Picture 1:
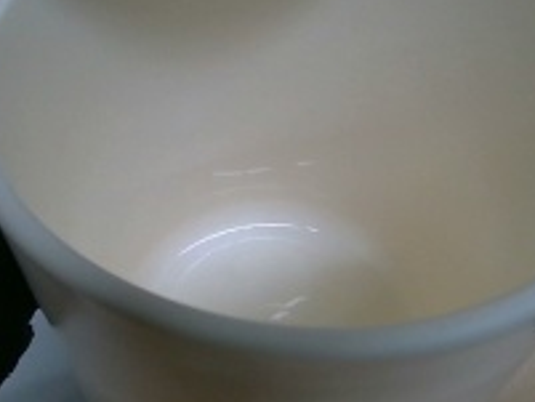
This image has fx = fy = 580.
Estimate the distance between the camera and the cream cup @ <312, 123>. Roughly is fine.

13 centimetres

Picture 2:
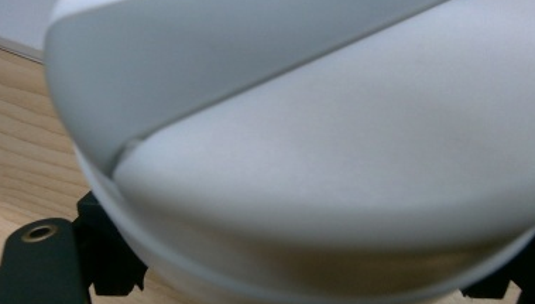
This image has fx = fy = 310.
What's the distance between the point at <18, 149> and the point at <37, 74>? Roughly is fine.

7 centimetres

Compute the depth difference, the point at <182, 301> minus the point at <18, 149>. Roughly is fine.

-4 centimetres

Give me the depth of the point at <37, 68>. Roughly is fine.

21 centimetres

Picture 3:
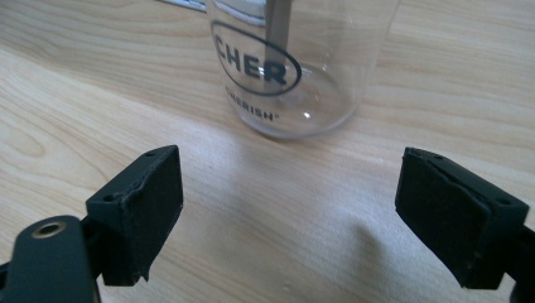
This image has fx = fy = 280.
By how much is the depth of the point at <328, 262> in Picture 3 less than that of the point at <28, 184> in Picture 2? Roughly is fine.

5 centimetres

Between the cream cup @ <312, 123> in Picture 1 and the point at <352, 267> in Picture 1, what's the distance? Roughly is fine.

4 centimetres

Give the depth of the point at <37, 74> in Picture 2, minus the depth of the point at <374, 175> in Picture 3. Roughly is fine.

8 centimetres

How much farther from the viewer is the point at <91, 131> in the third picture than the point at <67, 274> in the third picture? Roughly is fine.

10 centimetres

